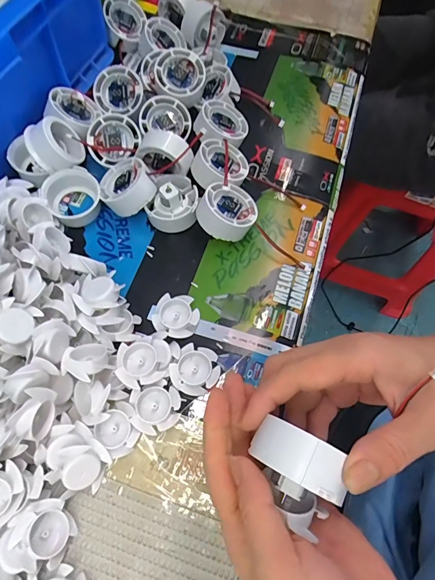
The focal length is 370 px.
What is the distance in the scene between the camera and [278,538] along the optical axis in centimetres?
16.6

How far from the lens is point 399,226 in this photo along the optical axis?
124.5 centimetres

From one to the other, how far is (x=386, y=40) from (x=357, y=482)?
90.9 cm

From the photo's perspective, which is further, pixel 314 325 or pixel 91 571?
pixel 314 325

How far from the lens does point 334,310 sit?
1107 mm

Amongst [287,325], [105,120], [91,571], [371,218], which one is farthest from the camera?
[371,218]

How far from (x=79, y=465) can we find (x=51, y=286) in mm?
145

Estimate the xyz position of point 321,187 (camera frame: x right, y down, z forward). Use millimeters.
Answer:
(111, -109, 398)

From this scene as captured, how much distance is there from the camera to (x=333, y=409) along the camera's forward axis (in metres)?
0.240

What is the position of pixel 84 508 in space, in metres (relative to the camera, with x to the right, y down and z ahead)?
(-0.099, 0.162, 0.275)

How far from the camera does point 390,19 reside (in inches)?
29.77

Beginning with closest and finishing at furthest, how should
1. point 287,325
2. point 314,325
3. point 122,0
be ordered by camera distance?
point 287,325 → point 122,0 → point 314,325

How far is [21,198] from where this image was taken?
1.098 feet

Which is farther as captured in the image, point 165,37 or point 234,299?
point 165,37

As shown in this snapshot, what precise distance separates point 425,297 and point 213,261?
108.8 cm

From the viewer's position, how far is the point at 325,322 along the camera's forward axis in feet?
3.577

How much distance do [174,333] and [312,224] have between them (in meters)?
0.180

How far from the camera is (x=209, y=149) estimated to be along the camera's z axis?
371 mm

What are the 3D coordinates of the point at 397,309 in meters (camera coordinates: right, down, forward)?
(0.524, 0.056, 1.077)

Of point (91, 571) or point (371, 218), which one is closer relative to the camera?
point (91, 571)

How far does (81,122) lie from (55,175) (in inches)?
2.56

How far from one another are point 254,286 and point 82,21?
1.099 ft

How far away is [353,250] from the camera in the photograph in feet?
4.159
